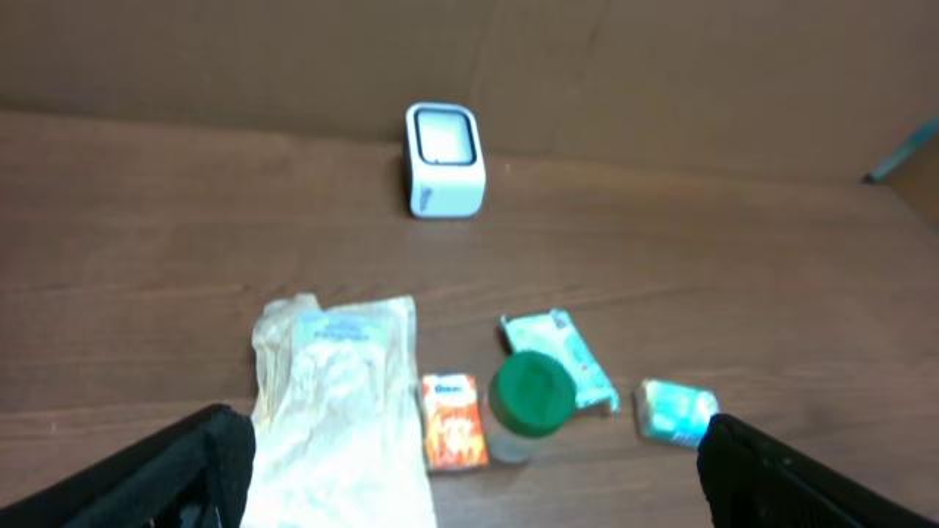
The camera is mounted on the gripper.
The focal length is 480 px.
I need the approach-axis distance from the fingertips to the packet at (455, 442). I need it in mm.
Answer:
215 mm
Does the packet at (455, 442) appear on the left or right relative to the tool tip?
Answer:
Left
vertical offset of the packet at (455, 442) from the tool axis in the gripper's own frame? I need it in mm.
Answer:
229 mm down
